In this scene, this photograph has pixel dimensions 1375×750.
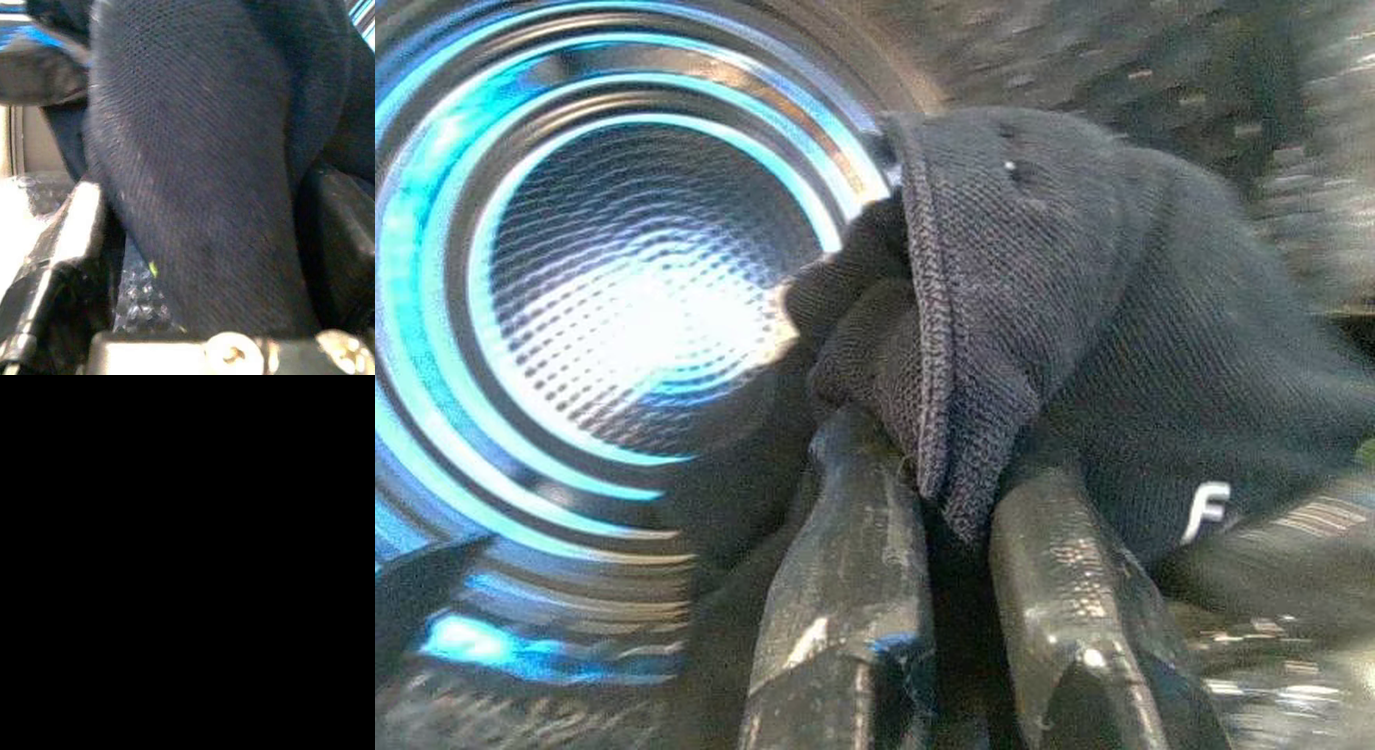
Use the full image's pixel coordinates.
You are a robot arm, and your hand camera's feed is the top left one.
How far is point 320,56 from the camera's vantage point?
6.9 cm

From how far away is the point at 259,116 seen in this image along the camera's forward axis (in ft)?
0.199

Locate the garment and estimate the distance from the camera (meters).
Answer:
(205, 171), 0.056 meters

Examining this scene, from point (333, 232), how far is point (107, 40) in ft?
0.195

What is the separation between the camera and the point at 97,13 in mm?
64

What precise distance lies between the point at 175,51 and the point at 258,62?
0.017m

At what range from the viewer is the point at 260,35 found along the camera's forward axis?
0.062m

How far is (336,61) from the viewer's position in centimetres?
7.0

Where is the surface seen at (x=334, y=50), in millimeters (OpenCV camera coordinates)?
(32, -30, 69)

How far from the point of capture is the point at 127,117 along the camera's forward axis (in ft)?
0.197

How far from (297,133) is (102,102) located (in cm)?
4.2

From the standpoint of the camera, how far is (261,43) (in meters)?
0.062

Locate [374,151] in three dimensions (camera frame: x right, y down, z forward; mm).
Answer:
(61, -12, 105)

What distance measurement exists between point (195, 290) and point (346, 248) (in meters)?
0.030

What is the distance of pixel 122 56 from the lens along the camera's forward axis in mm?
60
